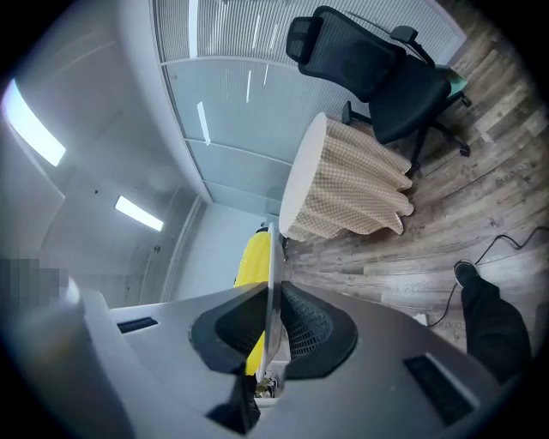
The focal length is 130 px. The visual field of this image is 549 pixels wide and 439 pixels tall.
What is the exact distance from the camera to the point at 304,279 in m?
1.904

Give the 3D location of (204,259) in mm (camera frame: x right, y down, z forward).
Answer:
(-1890, 1092, 3136)

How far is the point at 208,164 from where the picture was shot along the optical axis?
203.8 cm

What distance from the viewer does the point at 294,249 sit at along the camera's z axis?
108.69 inches

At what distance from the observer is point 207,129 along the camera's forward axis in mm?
1376

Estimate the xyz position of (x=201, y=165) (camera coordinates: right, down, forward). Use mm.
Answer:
(-1355, -981, 2087)

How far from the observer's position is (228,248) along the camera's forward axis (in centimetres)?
329.1

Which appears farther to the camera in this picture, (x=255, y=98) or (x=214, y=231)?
(x=214, y=231)

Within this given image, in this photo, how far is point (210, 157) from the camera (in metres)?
1.869

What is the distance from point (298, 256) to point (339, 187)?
2047 mm

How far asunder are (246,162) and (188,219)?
2.280 metres

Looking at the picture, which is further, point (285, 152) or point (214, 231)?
point (214, 231)

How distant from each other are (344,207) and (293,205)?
12.89 inches

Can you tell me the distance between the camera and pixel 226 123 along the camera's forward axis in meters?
1.277

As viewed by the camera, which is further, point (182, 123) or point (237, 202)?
point (237, 202)

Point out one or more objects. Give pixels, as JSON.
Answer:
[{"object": "corn", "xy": [250, 255]}, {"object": "plate", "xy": [271, 282]}]

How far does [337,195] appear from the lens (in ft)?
1.959

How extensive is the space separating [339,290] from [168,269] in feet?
11.060
